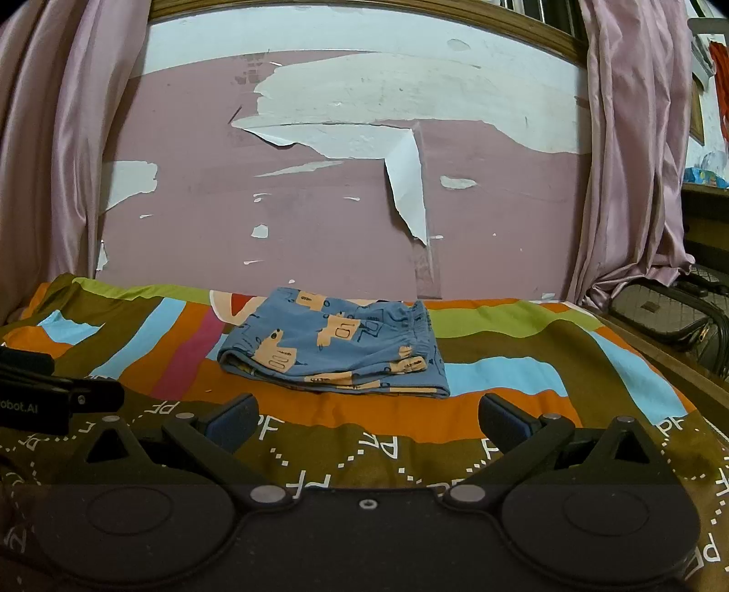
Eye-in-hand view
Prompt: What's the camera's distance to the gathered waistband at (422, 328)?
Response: 373 mm

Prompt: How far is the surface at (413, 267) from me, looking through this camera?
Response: 590 mm

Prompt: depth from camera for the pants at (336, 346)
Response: 355 mm

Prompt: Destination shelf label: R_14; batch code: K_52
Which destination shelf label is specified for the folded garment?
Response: Shelf label R_14

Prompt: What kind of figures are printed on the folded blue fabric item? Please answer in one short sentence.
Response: The folded blue fabric item is printed with tan animal figures.

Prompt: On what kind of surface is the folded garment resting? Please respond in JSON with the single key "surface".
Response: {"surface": "a bed-like surface covered with a multicoloured patterned cloth"}

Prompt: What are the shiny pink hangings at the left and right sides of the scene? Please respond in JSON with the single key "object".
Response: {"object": "curtains"}

